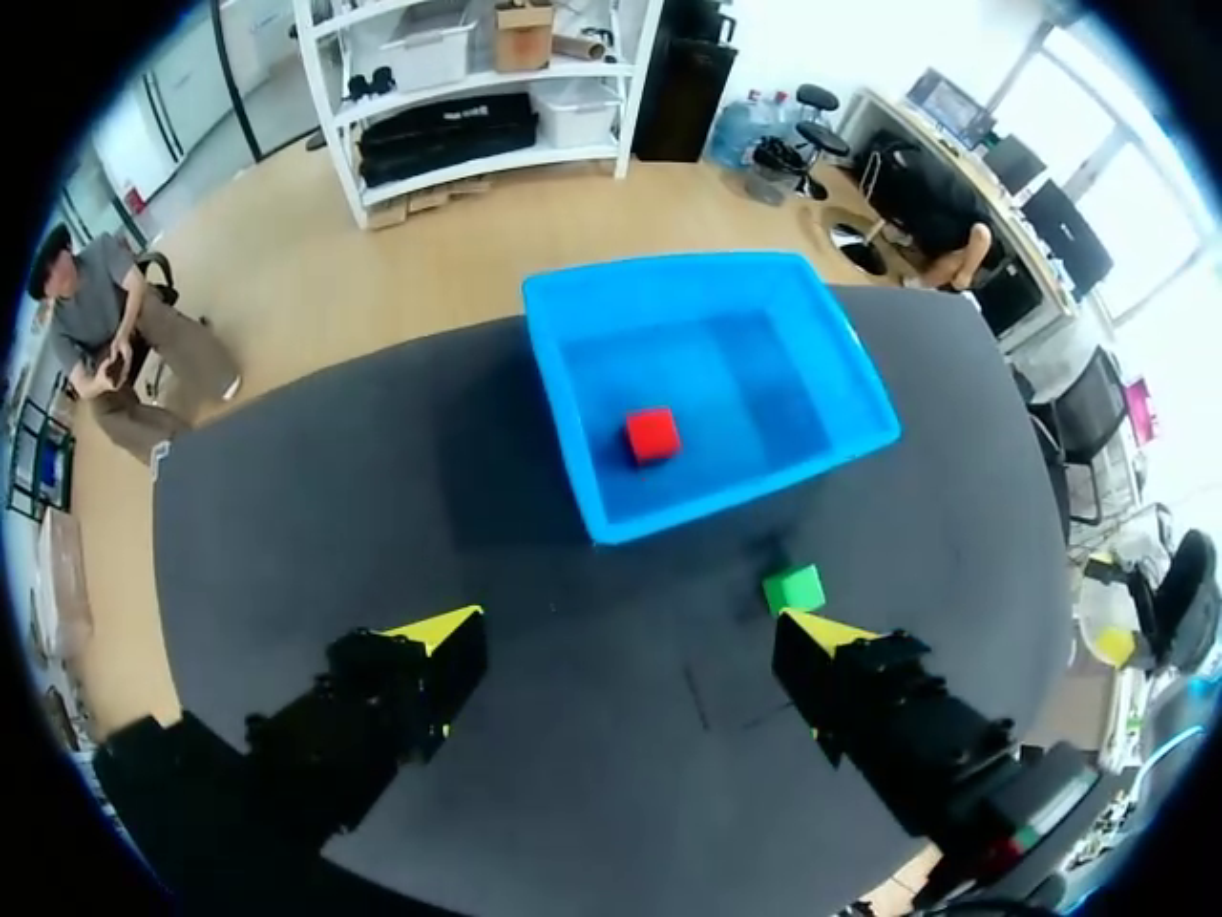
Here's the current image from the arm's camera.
A card covers exactly one half of the image, right or left. Which half must it be if the green cube at x=795, y=587 is hidden?
=> Right
Of two statements, 'the green cube at x=795, y=587 is left of the centre' and 'the green cube at x=795, y=587 is right of the centre', which is true, the first or the second?
=> The second
Claim one says the red cube at x=652, y=428 is the smaller object; claim two says the blue plastic box at x=736, y=342 is the smaller object. Which is right, claim one or claim two?
=> Claim one
